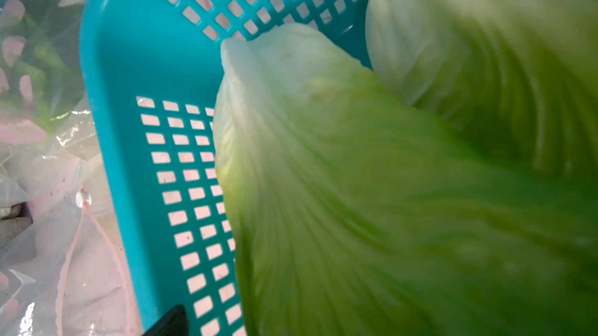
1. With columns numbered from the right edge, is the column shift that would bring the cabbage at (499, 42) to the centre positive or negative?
Positive.
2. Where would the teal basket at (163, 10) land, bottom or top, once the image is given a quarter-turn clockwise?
Top.
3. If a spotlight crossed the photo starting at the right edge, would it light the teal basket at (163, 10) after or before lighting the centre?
After.
